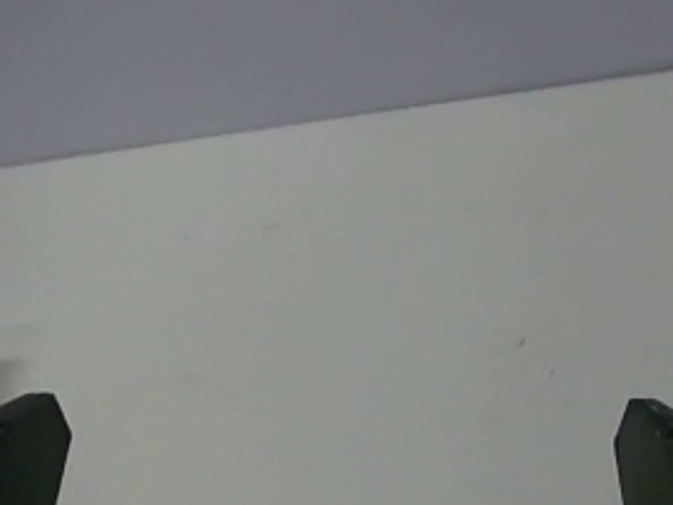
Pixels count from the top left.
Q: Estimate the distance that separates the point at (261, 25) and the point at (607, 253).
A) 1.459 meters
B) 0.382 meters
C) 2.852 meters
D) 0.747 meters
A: B
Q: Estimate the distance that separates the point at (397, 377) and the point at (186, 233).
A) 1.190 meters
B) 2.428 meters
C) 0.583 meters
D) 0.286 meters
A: D
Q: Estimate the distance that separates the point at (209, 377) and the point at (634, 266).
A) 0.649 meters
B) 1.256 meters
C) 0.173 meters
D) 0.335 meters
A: D
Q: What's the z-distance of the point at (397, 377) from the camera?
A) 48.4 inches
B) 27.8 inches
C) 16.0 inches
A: B
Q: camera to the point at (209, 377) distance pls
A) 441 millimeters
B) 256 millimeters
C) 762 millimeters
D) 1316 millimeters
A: C
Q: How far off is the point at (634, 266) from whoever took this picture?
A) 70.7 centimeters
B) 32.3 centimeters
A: A
